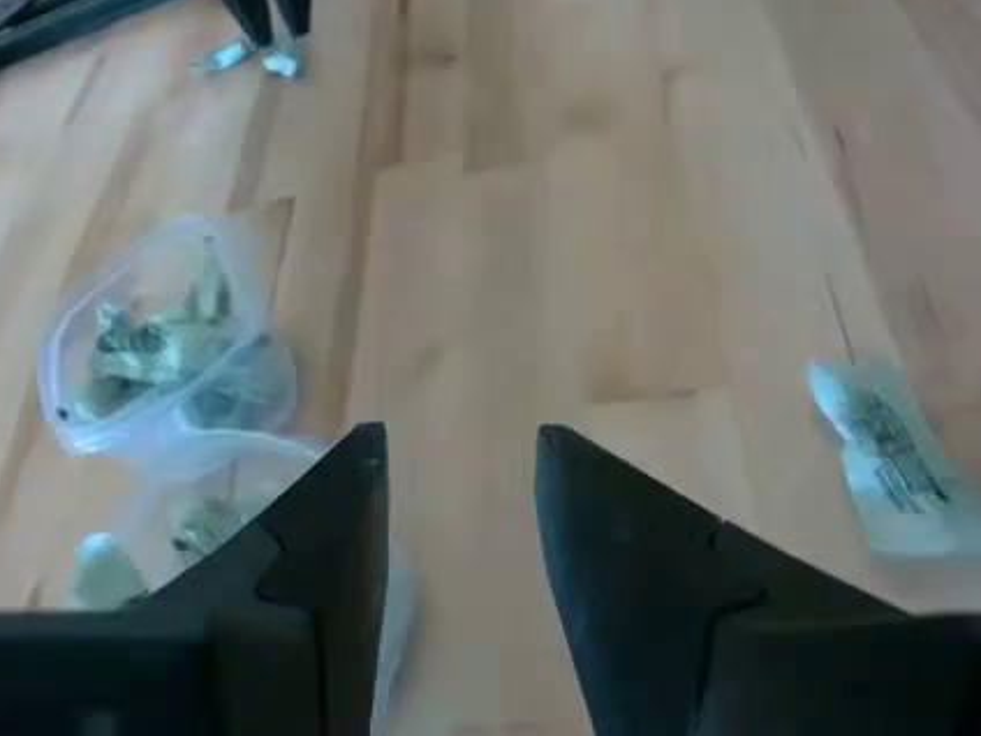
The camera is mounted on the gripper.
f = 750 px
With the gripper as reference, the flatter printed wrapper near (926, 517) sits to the right.
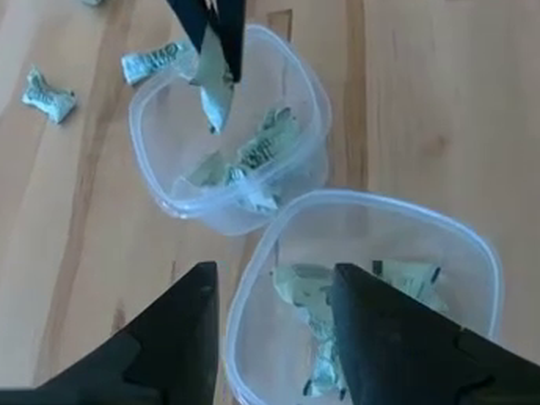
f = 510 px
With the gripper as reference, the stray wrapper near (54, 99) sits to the left.
